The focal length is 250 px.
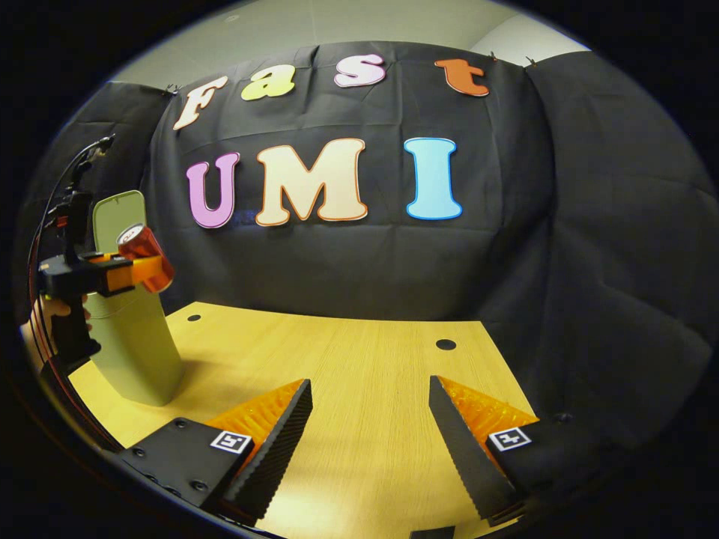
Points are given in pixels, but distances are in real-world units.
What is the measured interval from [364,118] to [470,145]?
0.344 metres

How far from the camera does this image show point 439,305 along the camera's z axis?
2.432 feet

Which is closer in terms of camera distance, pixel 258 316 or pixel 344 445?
pixel 344 445

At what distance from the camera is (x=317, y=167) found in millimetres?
706

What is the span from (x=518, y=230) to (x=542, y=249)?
0.408ft

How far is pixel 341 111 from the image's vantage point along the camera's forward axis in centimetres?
66.2

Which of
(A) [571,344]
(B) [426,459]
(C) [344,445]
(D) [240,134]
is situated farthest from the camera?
(D) [240,134]

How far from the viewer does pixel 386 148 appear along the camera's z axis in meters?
0.665

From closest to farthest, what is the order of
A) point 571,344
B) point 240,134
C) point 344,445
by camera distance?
1. point 344,445
2. point 571,344
3. point 240,134

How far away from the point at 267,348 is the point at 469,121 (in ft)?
3.217

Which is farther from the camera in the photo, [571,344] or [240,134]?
[240,134]

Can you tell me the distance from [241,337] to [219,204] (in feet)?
1.778

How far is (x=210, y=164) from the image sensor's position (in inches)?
29.26

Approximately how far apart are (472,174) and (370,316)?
1.983 feet

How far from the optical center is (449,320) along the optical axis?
2.461 feet

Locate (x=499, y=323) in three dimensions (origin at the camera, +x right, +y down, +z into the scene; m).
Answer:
(0.478, 0.199, 0.727)

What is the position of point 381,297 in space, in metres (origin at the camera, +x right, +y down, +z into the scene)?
(0.070, 0.098, 0.763)

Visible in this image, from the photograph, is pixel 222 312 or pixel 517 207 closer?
pixel 517 207

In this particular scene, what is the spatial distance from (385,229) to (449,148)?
35.6 cm

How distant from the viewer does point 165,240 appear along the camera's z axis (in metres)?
0.848

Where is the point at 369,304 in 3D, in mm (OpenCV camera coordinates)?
(33, 124, 774)

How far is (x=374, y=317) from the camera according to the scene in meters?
0.782

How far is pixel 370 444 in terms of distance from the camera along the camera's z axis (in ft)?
0.931
